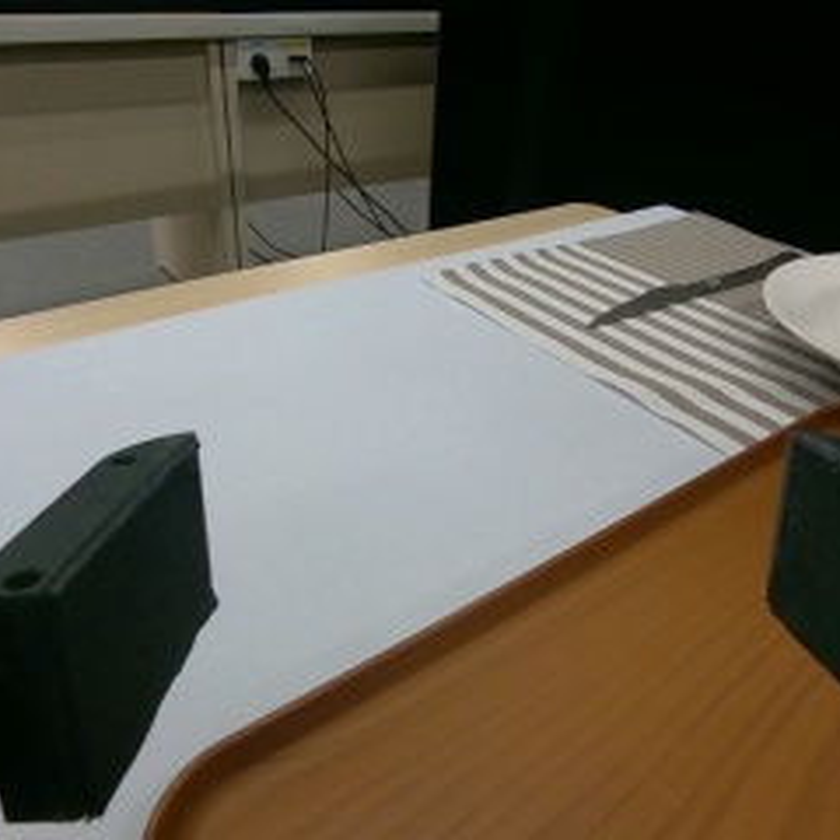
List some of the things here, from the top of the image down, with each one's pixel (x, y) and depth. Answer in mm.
white power outlet: [285, 57], 1539 mm
silver knife: [652, 299], 522 mm

